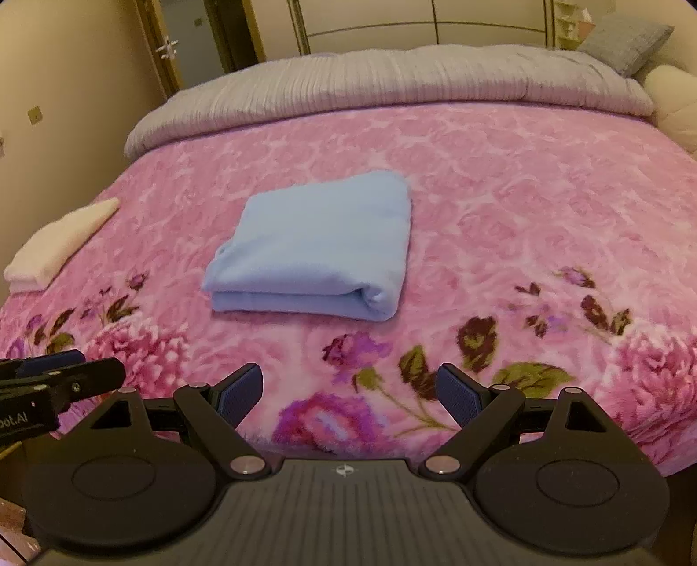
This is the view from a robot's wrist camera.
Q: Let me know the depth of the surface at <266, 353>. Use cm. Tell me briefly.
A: 31.1 cm or so.
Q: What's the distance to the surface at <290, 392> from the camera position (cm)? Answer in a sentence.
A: It's roughly 27.7 cm from the lens.
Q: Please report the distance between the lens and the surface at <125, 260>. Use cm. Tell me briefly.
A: Roughly 49.9 cm.
